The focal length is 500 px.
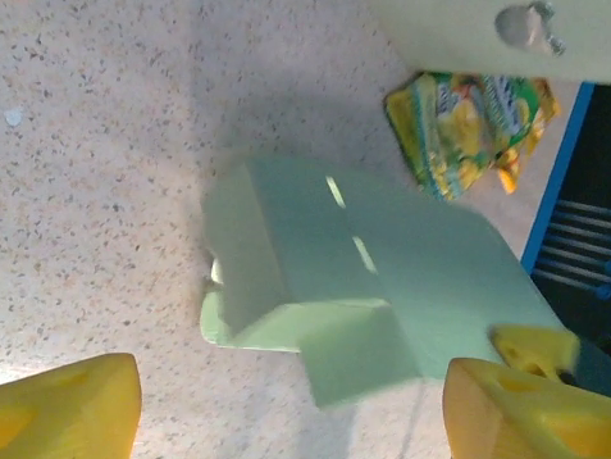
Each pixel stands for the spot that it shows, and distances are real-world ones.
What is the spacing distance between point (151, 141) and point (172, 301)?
4.20 inches

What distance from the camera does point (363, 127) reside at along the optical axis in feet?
1.358

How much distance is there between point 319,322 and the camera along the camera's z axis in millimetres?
227

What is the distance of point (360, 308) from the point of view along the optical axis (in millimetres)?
227

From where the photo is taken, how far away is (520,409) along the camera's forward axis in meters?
0.072

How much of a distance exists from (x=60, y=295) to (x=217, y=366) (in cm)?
13.3

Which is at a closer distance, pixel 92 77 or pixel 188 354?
pixel 92 77

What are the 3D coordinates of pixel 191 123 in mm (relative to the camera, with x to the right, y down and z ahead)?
(-71, -66, 304)

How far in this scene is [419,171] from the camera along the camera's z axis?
46.6cm

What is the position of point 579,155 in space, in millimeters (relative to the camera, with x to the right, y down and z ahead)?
(412, -111, 758)

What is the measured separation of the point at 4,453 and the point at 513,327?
0.248 m

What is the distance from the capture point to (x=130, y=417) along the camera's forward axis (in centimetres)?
9.0

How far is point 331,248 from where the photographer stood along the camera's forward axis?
0.243 meters

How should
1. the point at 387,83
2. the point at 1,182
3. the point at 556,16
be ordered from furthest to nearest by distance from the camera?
the point at 387,83, the point at 556,16, the point at 1,182

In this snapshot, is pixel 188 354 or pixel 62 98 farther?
pixel 188 354

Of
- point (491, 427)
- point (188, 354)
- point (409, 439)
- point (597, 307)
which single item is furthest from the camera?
point (597, 307)

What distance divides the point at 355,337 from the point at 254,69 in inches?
7.53

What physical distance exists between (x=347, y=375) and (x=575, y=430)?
154 mm

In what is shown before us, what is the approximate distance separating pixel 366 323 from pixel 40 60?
0.668 feet

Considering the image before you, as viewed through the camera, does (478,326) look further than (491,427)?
Yes

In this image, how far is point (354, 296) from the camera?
225 mm

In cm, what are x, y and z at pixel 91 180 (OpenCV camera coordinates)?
(-11.9, -2.7, 27.1)

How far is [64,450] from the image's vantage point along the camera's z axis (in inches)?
2.58
